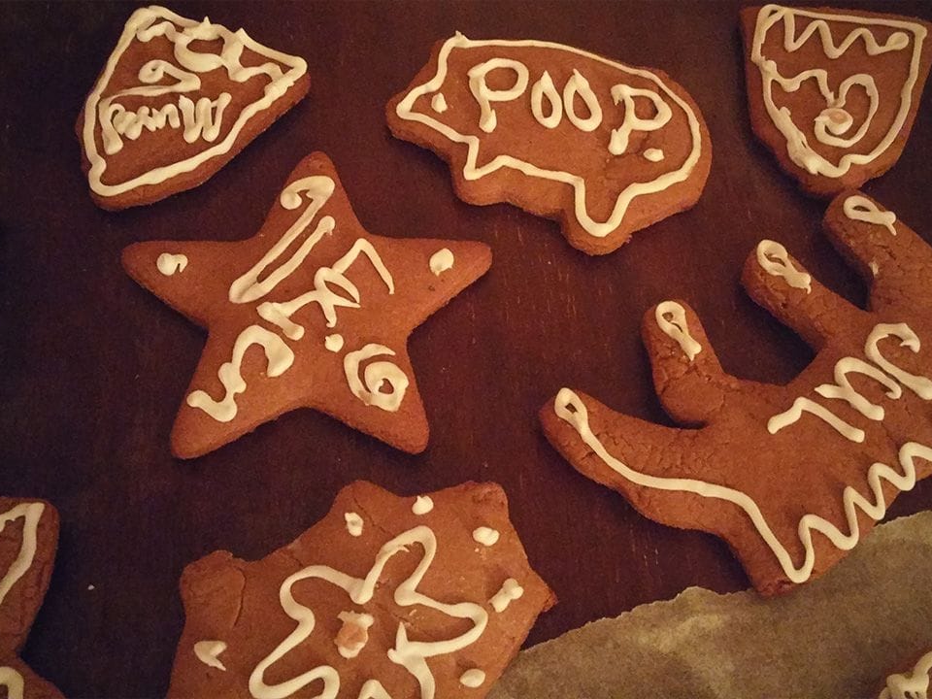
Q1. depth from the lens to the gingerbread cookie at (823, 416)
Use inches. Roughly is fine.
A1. 11 inches

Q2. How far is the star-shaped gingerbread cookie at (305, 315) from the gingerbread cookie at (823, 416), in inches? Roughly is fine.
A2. 5 inches

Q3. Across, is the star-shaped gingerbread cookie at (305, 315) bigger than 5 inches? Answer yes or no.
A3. no

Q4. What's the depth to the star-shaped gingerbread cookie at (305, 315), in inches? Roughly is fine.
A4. 11 inches

